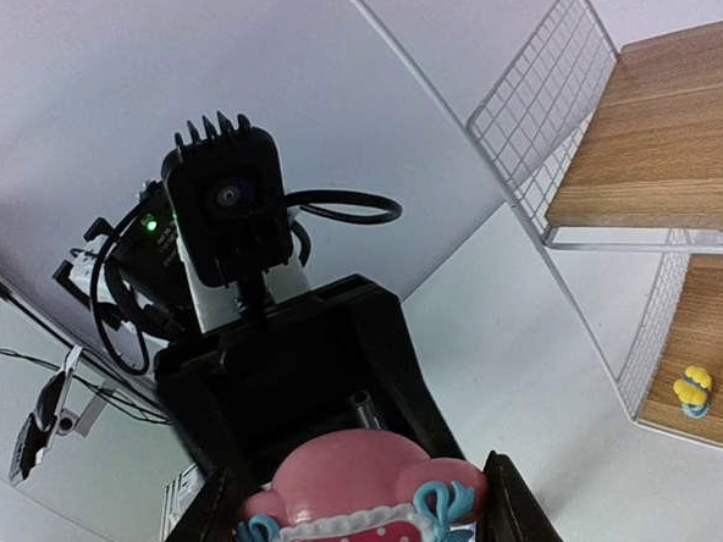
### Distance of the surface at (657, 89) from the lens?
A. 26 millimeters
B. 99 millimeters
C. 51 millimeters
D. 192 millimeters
D

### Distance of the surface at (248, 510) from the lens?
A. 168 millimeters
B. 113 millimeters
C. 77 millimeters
C

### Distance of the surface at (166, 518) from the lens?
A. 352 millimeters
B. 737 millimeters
B

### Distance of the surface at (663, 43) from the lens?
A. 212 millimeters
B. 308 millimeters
A

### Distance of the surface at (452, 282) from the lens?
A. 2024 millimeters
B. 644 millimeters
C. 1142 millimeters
B

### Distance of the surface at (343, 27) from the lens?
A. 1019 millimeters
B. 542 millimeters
B

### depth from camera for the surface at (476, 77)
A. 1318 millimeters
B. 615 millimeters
B

